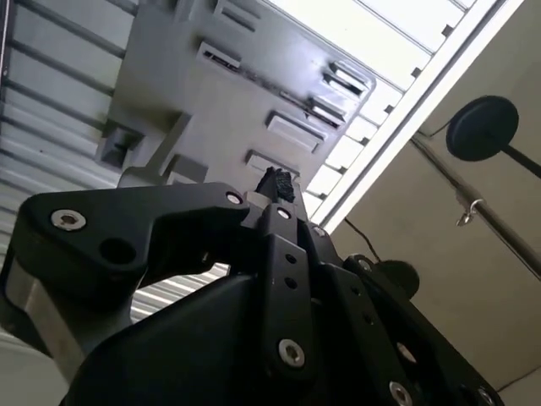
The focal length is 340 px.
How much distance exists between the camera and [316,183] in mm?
381

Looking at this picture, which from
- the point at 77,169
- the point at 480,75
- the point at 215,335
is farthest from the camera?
the point at 480,75

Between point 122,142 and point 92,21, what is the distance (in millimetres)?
107

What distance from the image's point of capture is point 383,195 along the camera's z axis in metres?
1.307

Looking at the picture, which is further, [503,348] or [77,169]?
[503,348]

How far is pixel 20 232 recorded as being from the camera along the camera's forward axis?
67mm

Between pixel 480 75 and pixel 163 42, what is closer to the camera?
pixel 163 42

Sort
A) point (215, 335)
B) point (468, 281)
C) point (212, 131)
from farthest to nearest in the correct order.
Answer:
point (468, 281) > point (212, 131) > point (215, 335)

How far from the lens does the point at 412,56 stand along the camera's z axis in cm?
30.6

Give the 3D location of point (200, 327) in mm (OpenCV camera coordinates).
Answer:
(-14, 25, 68)

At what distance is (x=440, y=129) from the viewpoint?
1.131 meters

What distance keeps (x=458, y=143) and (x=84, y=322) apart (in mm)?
1303

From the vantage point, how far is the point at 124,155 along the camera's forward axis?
0.329 m

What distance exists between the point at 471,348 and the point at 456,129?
147.2 centimetres

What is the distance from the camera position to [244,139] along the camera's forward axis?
1.119ft

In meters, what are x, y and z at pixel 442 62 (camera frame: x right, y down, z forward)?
(0.161, -0.131, 0.309)

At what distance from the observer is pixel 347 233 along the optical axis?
141.1 centimetres

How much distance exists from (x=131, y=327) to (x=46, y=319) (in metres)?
0.020

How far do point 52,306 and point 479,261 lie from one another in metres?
1.797

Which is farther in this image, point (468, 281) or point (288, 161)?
point (468, 281)

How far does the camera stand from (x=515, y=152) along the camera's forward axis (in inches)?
38.75

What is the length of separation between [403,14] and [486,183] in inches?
48.61

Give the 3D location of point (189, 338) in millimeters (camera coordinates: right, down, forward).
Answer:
(-15, 26, 64)
